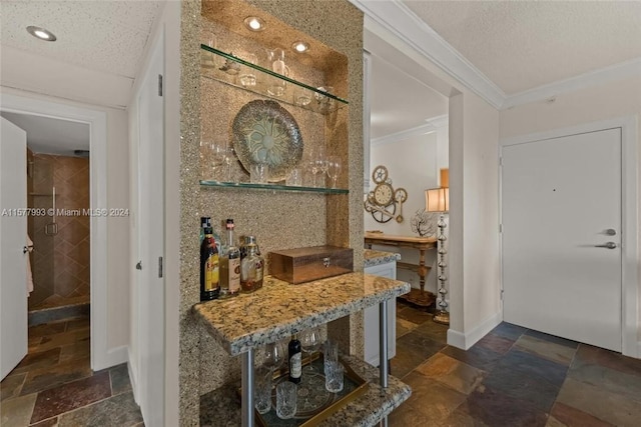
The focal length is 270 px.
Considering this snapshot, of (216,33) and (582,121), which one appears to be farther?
(582,121)

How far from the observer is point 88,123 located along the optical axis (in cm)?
215

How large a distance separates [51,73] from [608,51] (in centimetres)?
398

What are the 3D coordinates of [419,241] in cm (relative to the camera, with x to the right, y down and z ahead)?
(123, 35, 336)

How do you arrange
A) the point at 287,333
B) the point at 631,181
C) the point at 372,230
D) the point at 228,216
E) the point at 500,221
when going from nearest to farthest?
the point at 287,333, the point at 228,216, the point at 631,181, the point at 500,221, the point at 372,230

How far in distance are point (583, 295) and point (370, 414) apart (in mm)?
2906

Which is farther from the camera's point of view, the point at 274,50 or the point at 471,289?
the point at 471,289

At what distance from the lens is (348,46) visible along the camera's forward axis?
127 cm

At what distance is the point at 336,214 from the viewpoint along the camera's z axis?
50.6 inches

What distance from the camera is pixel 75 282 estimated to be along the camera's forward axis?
11.3 feet

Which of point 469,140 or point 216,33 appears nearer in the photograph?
point 216,33

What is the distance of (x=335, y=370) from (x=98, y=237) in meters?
2.24

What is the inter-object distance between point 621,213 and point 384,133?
9.11 feet

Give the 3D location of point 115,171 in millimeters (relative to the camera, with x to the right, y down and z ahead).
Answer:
(-1723, -354, 2262)

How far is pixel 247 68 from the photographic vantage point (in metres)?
1.05

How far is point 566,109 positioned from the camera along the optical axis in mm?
2654

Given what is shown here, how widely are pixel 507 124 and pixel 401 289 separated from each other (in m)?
3.00

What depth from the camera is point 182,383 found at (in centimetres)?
79

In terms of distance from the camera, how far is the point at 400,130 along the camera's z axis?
13.4 feet

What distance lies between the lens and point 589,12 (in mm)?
1671

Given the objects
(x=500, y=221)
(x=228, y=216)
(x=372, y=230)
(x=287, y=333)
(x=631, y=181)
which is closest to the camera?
(x=287, y=333)

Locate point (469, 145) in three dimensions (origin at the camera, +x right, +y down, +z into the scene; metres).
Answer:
(1.42, -0.65, 2.56)

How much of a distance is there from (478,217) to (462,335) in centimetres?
114
